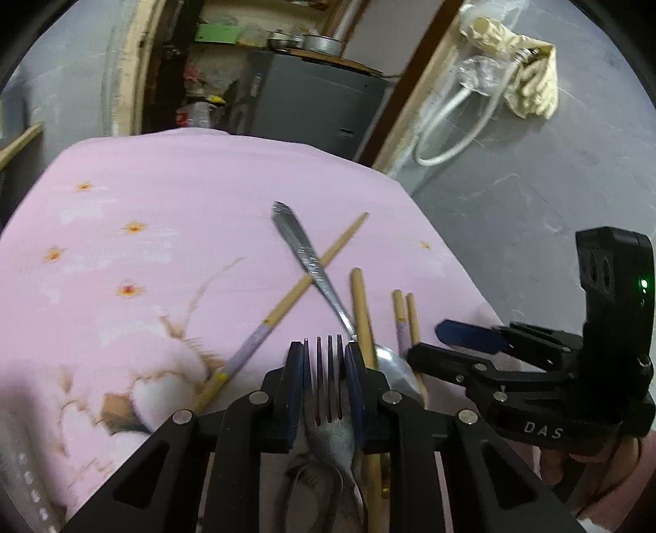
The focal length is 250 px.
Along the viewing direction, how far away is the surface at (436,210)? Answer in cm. 67.6
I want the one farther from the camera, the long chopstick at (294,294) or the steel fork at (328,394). long chopstick
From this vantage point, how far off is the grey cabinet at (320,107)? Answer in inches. 30.1
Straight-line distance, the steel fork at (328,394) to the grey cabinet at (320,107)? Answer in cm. 96.7
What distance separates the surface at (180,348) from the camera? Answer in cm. 10.6
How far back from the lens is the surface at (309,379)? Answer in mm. 116
